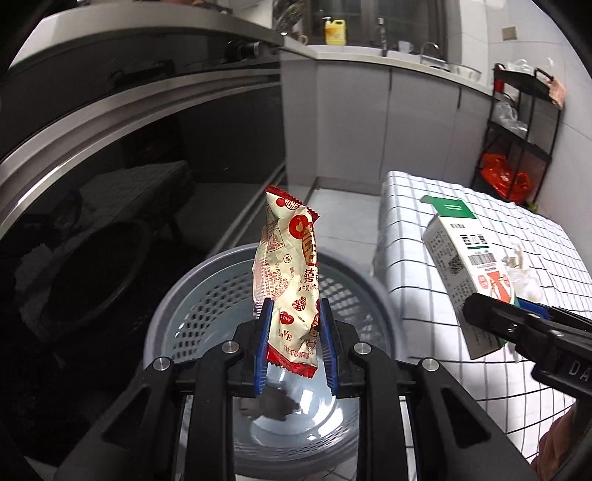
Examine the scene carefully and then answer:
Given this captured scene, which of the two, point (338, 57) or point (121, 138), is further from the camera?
point (338, 57)

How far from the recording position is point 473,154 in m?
0.833

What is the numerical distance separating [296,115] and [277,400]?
0.808 m

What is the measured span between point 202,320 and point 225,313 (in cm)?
4.1

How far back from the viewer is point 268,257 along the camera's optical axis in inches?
5.66

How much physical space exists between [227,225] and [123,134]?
282mm

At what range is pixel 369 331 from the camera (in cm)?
23.9

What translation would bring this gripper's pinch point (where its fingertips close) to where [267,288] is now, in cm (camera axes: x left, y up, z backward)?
(1.7, 1.0, -0.4)

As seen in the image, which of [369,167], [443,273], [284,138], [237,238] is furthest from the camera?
[369,167]

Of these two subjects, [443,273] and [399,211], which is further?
[399,211]

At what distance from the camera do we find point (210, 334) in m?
0.293

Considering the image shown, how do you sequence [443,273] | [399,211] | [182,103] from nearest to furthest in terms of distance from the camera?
[443,273], [182,103], [399,211]

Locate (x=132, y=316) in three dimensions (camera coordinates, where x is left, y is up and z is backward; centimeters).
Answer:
(22.1, -9.3, -23.7)

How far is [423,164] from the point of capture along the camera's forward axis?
3.243 ft

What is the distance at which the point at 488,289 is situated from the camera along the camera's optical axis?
0.101 metres

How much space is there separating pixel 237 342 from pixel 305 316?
0.155 feet

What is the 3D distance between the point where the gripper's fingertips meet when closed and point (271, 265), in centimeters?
3.0

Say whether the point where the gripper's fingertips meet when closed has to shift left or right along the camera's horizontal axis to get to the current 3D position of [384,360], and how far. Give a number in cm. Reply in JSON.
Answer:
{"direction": "right", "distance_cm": 3.1}

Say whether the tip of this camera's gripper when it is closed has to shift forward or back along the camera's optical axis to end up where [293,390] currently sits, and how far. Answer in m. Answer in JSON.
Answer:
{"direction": "forward", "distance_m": 0.091}

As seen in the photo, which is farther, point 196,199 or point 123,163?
point 196,199

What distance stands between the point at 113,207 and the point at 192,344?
0.643ft

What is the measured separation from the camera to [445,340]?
0.649 ft

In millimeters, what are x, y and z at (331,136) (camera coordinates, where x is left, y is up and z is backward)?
(-177, 566, -1054)

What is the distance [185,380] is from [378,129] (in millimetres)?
1174

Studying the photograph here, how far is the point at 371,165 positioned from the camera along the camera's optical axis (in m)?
1.097

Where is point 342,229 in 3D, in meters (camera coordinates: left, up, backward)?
(-0.210, 0.082, -1.021)

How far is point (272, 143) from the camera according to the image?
557 mm
